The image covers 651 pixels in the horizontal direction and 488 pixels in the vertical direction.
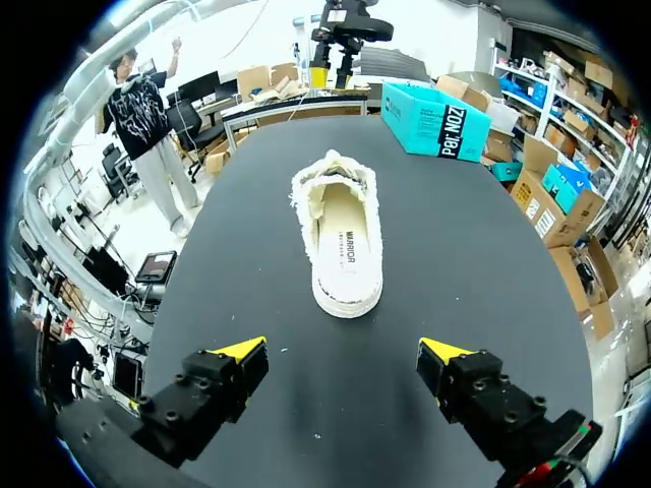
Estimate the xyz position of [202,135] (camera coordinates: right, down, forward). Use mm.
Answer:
(-1582, -1433, 1794)

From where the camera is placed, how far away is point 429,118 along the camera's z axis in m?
0.371

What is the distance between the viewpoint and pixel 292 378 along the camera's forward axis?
186 mm

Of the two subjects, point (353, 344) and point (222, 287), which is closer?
point (353, 344)

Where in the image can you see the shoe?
(341, 237)

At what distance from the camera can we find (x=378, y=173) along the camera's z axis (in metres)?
0.398

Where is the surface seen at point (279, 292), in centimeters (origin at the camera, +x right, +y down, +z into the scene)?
(-7.2, 4.0, 24.8)

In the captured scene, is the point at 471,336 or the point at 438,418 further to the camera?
the point at 471,336

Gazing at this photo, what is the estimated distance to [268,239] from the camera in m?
0.300

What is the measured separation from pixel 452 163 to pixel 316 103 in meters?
1.120

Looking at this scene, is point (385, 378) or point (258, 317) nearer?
point (385, 378)

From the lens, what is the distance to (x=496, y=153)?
127.7 centimetres

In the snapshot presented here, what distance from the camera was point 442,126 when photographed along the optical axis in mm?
383

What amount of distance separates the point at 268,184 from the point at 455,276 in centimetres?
36.8

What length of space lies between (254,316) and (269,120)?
1.464 meters

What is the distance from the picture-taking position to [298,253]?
0.925 feet

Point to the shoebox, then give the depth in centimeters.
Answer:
[442, 121], 37.2 centimeters

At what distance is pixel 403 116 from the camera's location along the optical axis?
0.424 metres

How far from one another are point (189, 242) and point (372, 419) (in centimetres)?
37.7
